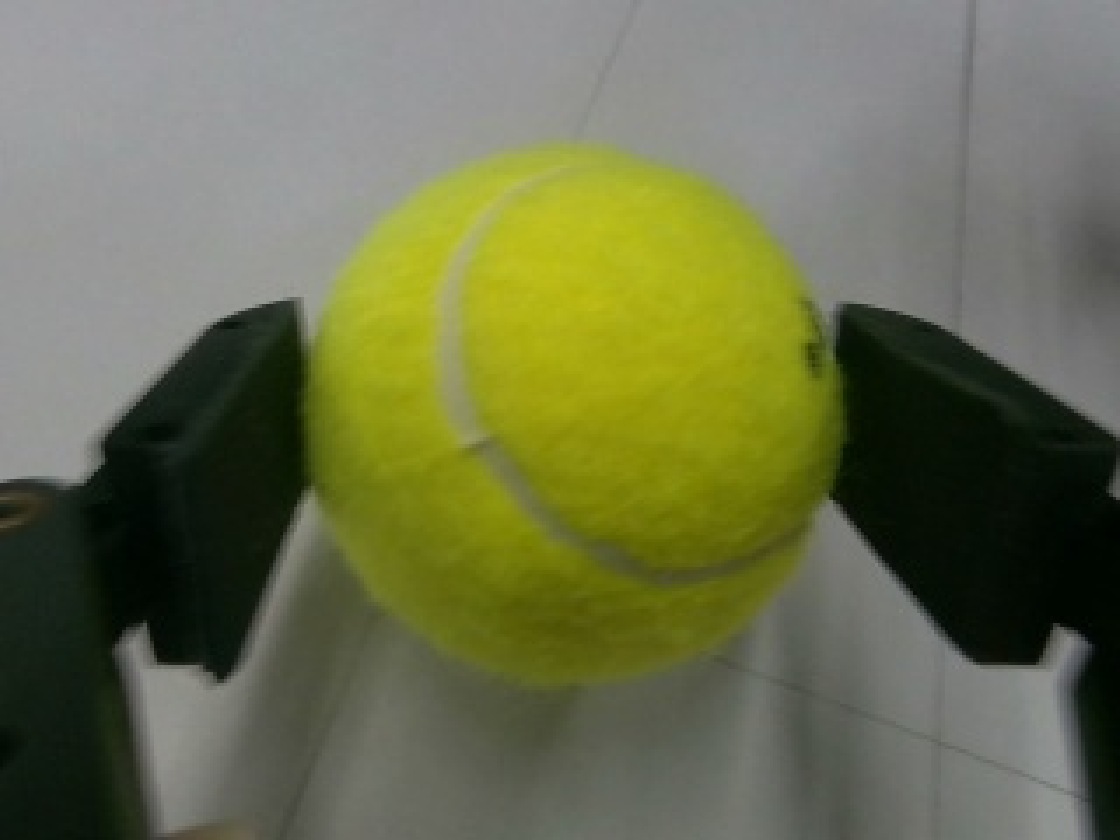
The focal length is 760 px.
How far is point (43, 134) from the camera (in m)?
0.149
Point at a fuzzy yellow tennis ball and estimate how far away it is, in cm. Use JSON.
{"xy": [575, 393], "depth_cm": 6.6}
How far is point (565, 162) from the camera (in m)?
0.078
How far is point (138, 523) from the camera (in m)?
0.071
